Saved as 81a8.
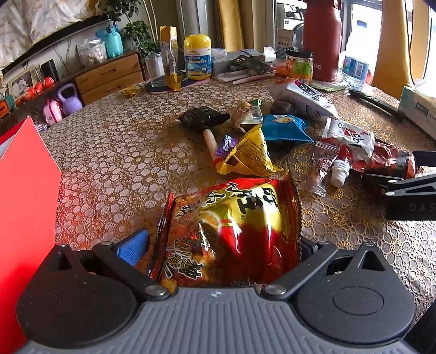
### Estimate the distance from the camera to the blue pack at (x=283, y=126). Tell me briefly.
I'd say 20.8 centimetres.

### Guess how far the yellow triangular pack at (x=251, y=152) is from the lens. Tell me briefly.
Estimated at 19.4 centimetres.

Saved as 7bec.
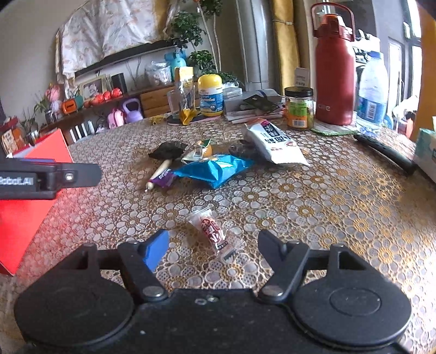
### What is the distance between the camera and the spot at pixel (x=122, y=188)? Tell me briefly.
The camera is 29.3 centimetres from the spot at pixel (x=122, y=188).

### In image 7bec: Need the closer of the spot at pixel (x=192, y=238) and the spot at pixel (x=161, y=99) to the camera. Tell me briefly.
The spot at pixel (x=192, y=238).

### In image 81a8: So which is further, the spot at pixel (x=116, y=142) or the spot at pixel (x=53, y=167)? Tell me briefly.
That's the spot at pixel (x=116, y=142).

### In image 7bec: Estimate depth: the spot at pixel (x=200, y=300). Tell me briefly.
It's roughly 5.4 centimetres from the lens.

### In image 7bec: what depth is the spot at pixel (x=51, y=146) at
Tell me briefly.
About 28.6 centimetres.

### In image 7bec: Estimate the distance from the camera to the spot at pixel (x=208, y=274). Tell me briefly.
I'd say 16.2 centimetres.

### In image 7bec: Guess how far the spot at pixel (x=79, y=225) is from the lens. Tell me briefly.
Approximately 23.4 centimetres.

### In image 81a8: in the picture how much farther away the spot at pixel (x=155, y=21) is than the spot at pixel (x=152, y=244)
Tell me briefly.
102.5 centimetres behind.

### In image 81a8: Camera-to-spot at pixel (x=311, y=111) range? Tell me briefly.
Somewhere near 25.6 centimetres.

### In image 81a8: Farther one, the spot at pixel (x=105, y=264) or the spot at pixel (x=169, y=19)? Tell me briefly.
The more distant is the spot at pixel (x=169, y=19).

